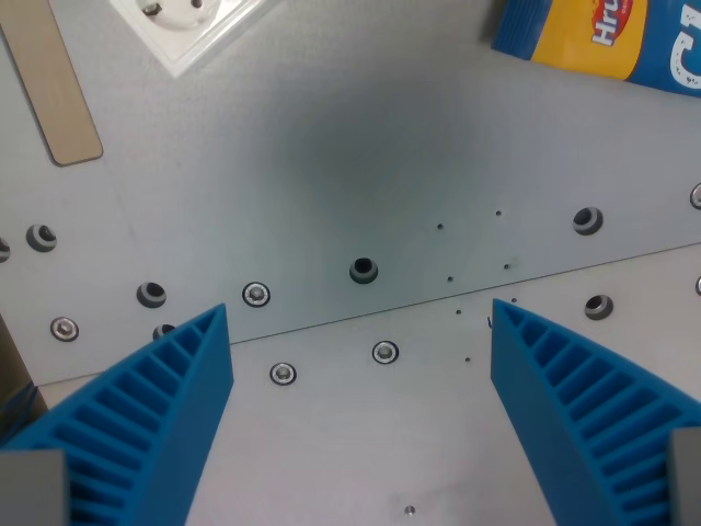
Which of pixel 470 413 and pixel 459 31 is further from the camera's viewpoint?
pixel 470 413

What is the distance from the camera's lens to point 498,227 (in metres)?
0.41

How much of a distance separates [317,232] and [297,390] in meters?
0.12

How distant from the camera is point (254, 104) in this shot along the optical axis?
380 millimetres

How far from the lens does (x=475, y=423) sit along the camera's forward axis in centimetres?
47.2

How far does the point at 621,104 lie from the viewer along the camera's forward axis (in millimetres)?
385

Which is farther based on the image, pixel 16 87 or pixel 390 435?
pixel 390 435

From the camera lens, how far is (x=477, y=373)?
45.6 cm

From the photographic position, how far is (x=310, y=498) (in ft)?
1.63

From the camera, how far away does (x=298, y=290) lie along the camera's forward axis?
42.8 centimetres

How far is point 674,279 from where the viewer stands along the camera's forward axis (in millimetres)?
431

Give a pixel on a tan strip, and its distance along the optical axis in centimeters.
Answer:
[49,81], 37.2 centimeters

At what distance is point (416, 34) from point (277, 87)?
0.08 m

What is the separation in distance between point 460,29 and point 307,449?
0.30m

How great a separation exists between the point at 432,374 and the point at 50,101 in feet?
0.95

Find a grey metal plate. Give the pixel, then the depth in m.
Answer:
(330, 164), 0.395 m

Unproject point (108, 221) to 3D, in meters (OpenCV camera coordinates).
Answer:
(-0.148, -0.034, 0.407)

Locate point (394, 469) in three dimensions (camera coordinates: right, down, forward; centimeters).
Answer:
(3.1, 14.0, 48.6)

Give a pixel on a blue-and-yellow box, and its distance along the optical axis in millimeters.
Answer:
(597,38), 342 millimeters

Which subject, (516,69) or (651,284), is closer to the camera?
(516,69)
